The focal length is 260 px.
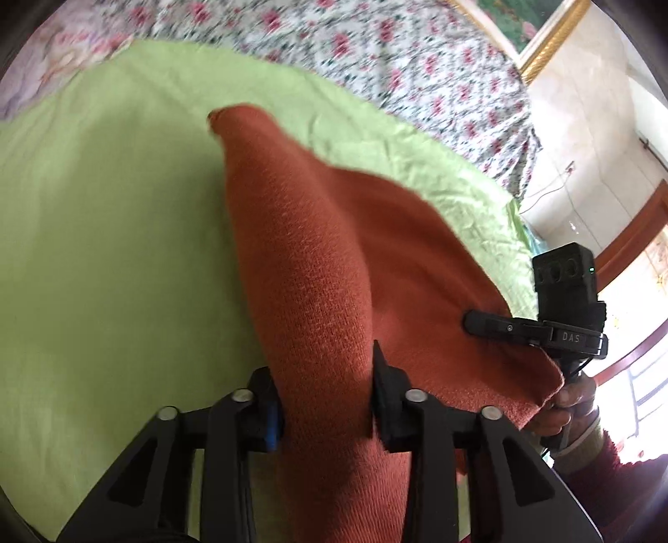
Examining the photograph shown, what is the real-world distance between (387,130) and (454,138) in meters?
0.30

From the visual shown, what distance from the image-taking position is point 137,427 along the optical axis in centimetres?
9.1

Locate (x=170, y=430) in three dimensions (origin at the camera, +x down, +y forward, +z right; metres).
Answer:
(0.045, 0.056, -0.048)

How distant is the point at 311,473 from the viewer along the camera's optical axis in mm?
74

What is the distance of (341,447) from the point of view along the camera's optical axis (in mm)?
76

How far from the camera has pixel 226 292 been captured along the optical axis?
16.3 cm

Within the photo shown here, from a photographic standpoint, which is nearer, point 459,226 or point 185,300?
point 185,300

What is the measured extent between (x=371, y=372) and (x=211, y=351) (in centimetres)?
9.8

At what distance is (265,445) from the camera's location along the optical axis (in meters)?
0.07

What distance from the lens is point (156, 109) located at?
0.20m

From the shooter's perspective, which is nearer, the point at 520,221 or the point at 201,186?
the point at 201,186

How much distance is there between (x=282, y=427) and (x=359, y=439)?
0.03 meters

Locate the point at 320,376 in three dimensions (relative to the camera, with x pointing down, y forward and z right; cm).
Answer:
(3.4, 8.6, -0.4)

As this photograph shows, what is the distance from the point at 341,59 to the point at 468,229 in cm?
42.7

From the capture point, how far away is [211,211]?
19.0cm

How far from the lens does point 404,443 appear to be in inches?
2.59

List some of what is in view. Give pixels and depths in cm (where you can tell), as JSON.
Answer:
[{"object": "green sheet", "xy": [105, 251]}, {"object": "rust-orange knit garment", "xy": [317, 267], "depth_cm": 10.3}]

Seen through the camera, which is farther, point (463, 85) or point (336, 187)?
point (463, 85)
